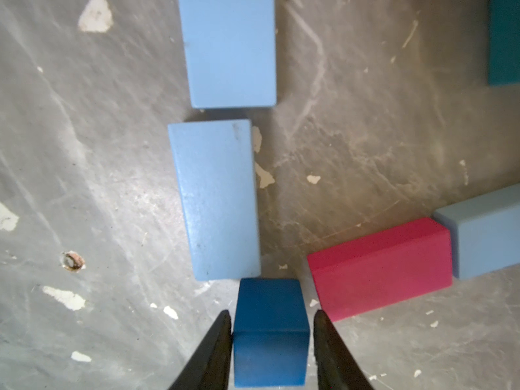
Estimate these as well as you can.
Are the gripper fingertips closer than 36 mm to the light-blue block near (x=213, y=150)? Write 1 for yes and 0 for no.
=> 0
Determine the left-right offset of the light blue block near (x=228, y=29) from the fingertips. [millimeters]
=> Left 12 mm
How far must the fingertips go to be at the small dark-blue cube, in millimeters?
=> Approx. 12 mm
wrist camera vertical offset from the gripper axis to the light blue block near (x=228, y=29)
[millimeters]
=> Up 100 mm
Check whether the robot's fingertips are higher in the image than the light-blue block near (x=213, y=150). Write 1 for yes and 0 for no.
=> 0
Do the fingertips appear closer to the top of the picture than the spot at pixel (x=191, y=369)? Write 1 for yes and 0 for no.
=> 1
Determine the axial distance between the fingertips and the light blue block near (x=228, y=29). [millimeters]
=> Approx. 19 mm
